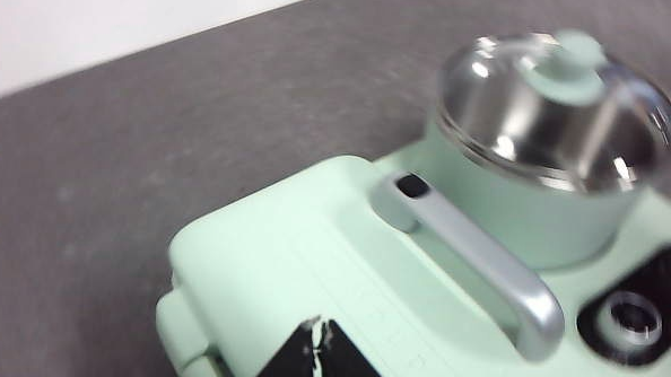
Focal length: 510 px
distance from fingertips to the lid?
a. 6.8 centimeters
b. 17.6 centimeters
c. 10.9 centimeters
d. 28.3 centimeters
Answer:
d
